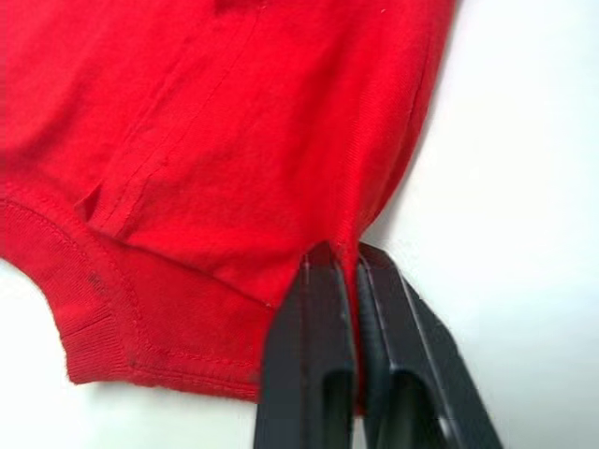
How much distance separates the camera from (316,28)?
11.8 centimetres

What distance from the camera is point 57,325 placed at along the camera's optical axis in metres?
0.112

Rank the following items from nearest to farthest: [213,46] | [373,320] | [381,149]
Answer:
[373,320] < [381,149] < [213,46]

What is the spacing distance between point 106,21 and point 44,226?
0.280 feet

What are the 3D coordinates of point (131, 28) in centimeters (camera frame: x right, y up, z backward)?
(-6.5, 7.5, -14.0)

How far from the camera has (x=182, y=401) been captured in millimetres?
97

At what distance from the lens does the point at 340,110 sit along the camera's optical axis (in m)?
0.107

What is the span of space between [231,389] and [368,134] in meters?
0.073

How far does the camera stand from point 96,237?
11.5 cm

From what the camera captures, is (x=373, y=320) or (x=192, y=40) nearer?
(x=373, y=320)

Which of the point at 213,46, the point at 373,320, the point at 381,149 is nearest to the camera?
the point at 373,320

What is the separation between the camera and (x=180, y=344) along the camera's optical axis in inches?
3.93

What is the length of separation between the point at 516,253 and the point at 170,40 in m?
0.133

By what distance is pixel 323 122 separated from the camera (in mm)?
110

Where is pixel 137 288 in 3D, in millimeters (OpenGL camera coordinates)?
(-48, -19, -107)

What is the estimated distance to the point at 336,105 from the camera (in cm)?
10.9

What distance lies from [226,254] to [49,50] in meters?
0.123

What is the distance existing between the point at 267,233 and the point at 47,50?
0.128 metres

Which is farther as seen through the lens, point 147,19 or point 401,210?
point 147,19

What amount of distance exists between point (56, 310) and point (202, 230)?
2.15 inches

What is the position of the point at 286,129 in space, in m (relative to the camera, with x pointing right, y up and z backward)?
(-0.004, 0.029, -0.112)

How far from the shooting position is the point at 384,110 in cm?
9.3
